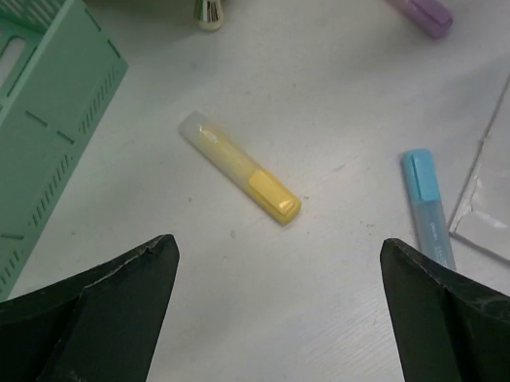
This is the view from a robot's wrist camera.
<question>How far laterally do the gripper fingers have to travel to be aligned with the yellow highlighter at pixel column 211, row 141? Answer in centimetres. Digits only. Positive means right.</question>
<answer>-6.0</answer>
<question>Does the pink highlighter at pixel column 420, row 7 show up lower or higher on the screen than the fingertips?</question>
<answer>higher</answer>
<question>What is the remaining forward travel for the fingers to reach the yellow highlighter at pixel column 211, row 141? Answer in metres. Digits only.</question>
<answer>0.150</answer>
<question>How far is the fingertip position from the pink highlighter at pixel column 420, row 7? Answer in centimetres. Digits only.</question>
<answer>29.1</answer>
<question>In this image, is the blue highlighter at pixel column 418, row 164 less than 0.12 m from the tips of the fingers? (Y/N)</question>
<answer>N</answer>
